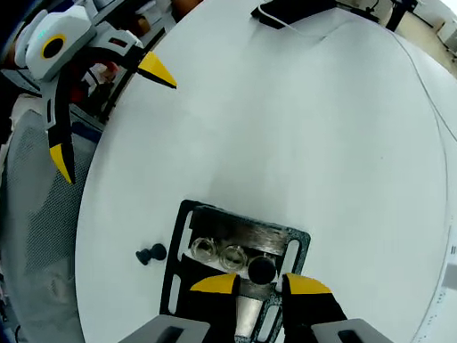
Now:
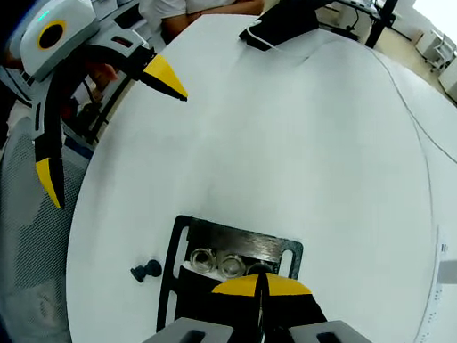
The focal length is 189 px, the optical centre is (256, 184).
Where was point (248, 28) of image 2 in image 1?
[260, 6]
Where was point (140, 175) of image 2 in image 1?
[146, 158]
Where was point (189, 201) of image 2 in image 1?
[193, 186]
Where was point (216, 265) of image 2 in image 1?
[217, 254]
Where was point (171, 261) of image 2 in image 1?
[175, 246]
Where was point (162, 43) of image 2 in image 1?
[172, 22]
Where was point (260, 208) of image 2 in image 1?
[268, 194]
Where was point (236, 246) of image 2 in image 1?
[239, 236]
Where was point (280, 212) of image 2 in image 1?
[288, 200]
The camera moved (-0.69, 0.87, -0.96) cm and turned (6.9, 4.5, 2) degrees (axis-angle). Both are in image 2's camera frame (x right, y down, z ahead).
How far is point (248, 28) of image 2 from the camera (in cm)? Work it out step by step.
In image 1: (260, 6)
Lens distortion: too large to triangulate
Depth by eye ≈ 22.4 cm
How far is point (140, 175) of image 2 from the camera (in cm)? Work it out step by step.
In image 1: (146, 158)
Lens distortion: too large to triangulate
Depth by eye ≈ 20.3 cm
